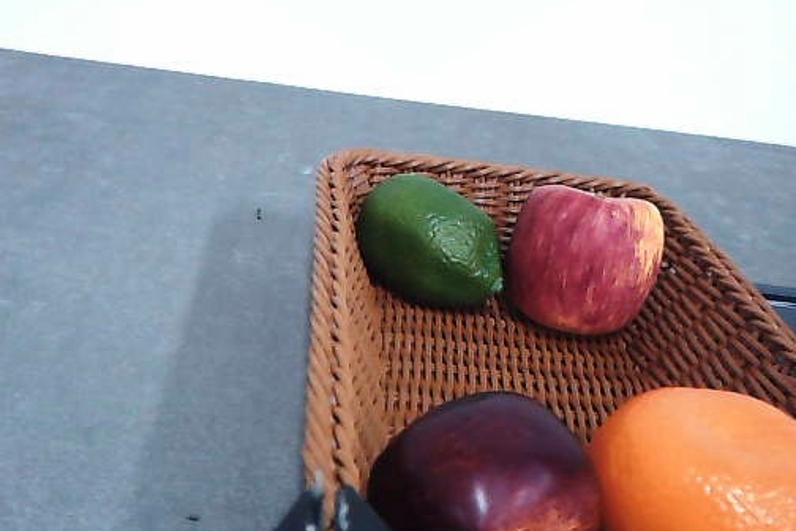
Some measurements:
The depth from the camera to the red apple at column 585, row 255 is 32.8 centimetres.
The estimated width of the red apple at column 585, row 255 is 6.8 centimetres.
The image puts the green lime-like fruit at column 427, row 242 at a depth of 34.6 centimetres.
